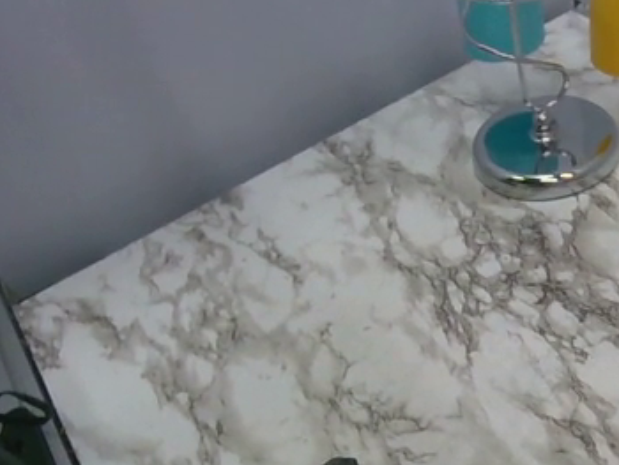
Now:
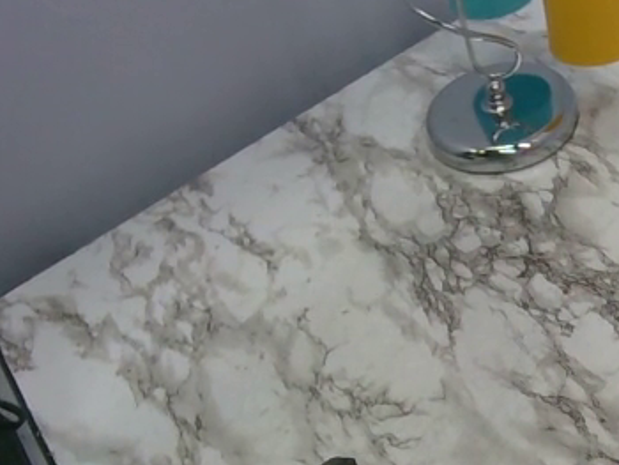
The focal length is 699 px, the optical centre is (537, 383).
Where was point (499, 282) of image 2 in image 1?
[517, 307]
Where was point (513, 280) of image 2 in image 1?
[531, 306]
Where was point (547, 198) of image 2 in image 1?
[566, 230]
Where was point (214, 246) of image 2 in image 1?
[242, 258]
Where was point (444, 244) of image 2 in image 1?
[466, 268]
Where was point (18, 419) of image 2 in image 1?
[44, 415]
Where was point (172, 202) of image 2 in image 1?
[203, 214]
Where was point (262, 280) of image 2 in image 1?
[287, 293]
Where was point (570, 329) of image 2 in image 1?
[584, 356]
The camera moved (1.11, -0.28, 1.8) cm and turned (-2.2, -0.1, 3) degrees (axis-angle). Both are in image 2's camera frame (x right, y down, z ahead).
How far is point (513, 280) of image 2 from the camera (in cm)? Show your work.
Same point in image 1: (531, 306)
Lens distortion: small
Without the rotation = (531, 306) rotated by (2.2, 0.1, -3) degrees = (527, 279)
Disparity in x = 527 − 513 = 14 px
Pixels from centre = 527 − 537 = -10 px
Depth = (focal length × move right − pixels from centre × move ahead) ÷ disparity = (699 × 1.11 − (-10) × 1.8) ÷ 14 = (775.89 − (-18)) ÷ 14 = 793.89 ÷ 14 = 56.7 cm
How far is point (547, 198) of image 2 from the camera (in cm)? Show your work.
Same point in image 1: (566, 230)
Lens distortion: small
Without the rotation = (566, 230) rotated by (2.2, 0.1, -3) degrees = (559, 200)
Disparity in x = 559 − 547 = 12 px
Pixels from centre = 559 − 537 = 22 px
Depth = (focal length × move right − pixels from centre × move ahead) ÷ disparity = (699 × 1.11 − 22 × 1.8) ÷ 12 = (775.89 − 39.6) ÷ 12 = 736.29 ÷ 12 = 61.4 cm
